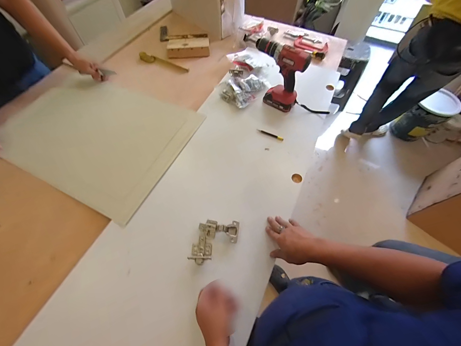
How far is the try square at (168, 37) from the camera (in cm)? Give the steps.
Edge pixels: (159, 38), (207, 34)
Physical size: about 26.6 cm
Apparent size = sqrt((207 - 159)^2 + (38 - 34)^2) = 48 px
Focal length: about 200 px
Depth = focal length * physical size / apparent size = 200 * 26.6 / 48 = 110.8 cm
